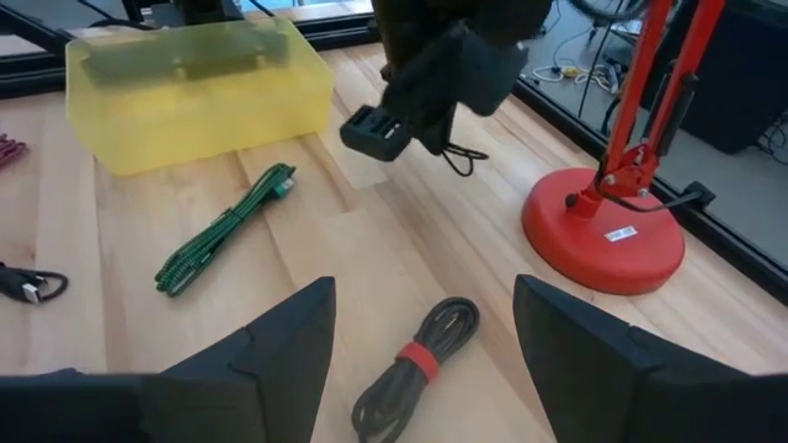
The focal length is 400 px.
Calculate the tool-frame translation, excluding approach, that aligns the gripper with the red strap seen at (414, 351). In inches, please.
0.2 in right, 4.7 in down

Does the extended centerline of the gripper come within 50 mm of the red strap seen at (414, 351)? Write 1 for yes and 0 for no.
0

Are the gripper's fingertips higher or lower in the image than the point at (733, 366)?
Higher

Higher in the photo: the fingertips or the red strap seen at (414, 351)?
The fingertips

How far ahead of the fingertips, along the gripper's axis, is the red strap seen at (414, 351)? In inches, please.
Roughly 5.0 in

